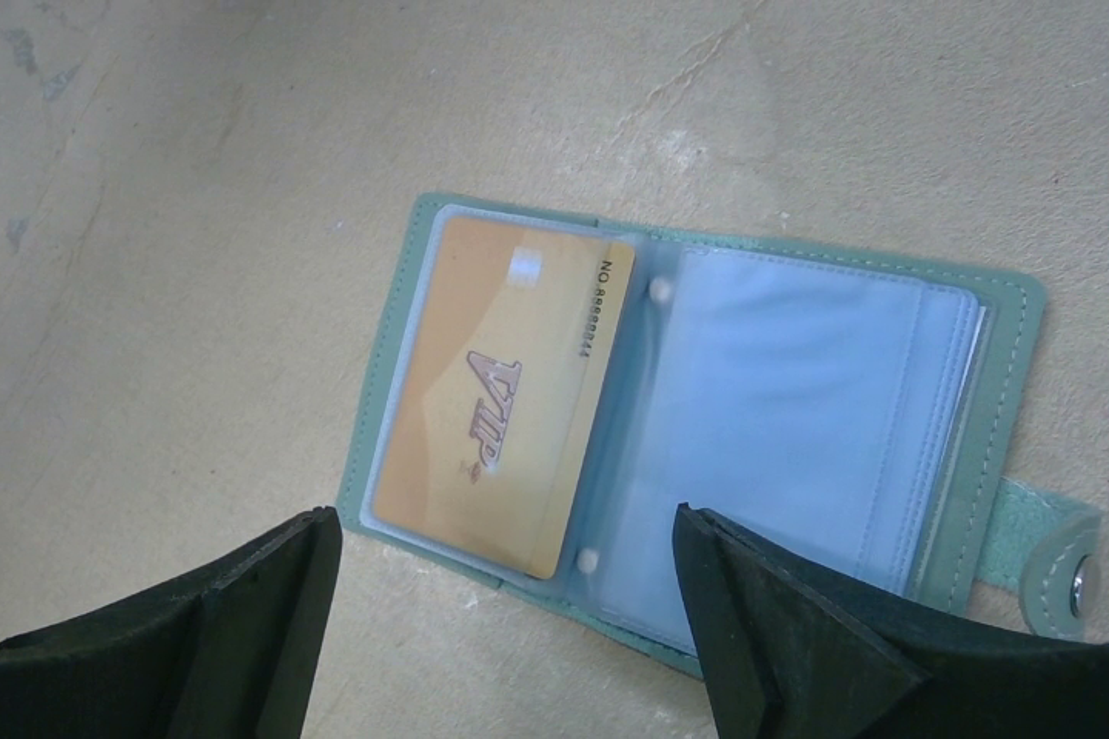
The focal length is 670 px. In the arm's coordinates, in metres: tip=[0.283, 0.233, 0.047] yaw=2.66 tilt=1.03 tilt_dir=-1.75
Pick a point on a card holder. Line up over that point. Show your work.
Card holder: at (1014, 371)
Where the gripper would land: (543, 540)
Offset right in the picture: about 0.102 m
Offset up in the picture: about 0.033 m
Picture right, in the arm's axes = (cos(yaw), sin(yaw)) = (cos(2.66), sin(2.66)) = (-0.886, 0.463)
Picture up, in the arm's axes = (-sin(yaw), cos(yaw)) = (-0.463, -0.886)
Move = offset right * picture right + offset up * picture up = 0.102 * (-0.886, 0.463) + 0.033 * (-0.463, -0.886) = (-0.106, 0.018) m
New position = tip + move = (0.283, 0.233) + (-0.106, 0.018) = (0.177, 0.251) m
Length of the move = sqrt((-0.106)^2 + 0.018^2) = 0.108 m
Lined up before moving (within 0.02 m)? 0.108 >= 0.02, so no
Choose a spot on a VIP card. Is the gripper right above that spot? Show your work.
VIP card: at (498, 407)
Where the gripper would land: (543, 540)
Offset right in the picture: about -0.011 m
Offset up in the picture: about 0.034 m
Picture right, in the arm's axes = (cos(yaw), sin(yaw)) = (cos(2.66), sin(2.66)) = (-0.886, 0.463)
Picture up, in the arm's axes = (-sin(yaw), cos(yaw)) = (-0.463, -0.886)
Move = offset right * picture right + offset up * picture up = -0.011 * (-0.886, 0.463) + 0.034 * (-0.463, -0.886) = (-0.006, -0.035) m
New position = tip + move = (0.283, 0.233) + (-0.006, -0.035) = (0.277, 0.198) m
Length of the move = sqrt((-0.006)^2 + (-0.035)^2) = 0.036 m
Lined up (within 0.02 m)? 0.036 >= 0.02, so no
